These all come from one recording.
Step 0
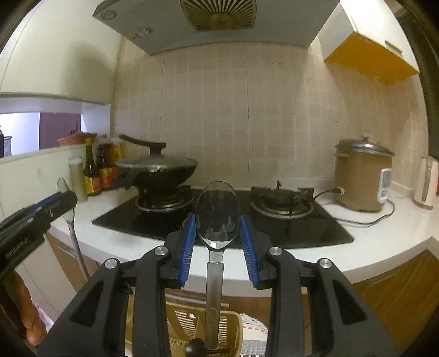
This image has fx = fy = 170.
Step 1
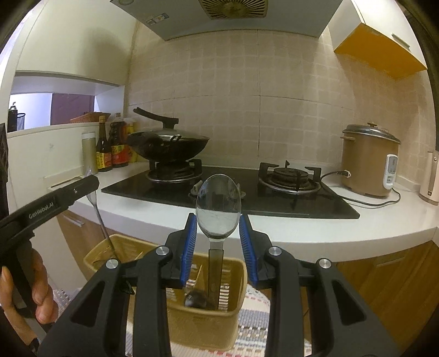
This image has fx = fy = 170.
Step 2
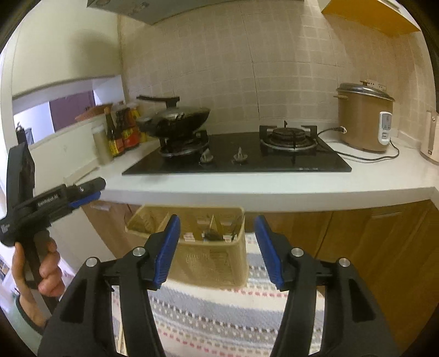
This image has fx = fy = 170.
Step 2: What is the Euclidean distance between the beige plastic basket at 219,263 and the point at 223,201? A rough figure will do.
163 mm
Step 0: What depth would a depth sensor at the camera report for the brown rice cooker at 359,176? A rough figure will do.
The brown rice cooker at 359,176 sits about 428 mm away.
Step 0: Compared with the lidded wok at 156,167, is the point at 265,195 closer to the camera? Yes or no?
no
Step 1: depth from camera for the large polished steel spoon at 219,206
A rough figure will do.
About 119 mm.
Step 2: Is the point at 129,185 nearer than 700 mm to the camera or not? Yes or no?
yes
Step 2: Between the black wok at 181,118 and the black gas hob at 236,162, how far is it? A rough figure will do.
Somewhere around 230 mm.
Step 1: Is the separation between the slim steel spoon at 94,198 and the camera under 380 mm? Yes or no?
yes
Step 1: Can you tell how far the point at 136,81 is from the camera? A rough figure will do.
That's 835 mm.
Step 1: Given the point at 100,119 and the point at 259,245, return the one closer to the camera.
The point at 259,245 is closer.
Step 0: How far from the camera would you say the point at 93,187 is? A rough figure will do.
The camera is 629 mm from the point at 93,187.
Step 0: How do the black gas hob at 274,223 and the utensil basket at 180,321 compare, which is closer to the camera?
The utensil basket is closest.
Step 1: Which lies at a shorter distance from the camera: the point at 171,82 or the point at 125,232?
It looks like the point at 125,232 is nearer.
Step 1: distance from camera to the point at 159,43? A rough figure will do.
Roughly 738 mm.
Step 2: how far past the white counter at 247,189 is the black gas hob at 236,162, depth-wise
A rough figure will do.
Approximately 119 mm.
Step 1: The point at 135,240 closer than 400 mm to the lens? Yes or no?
yes
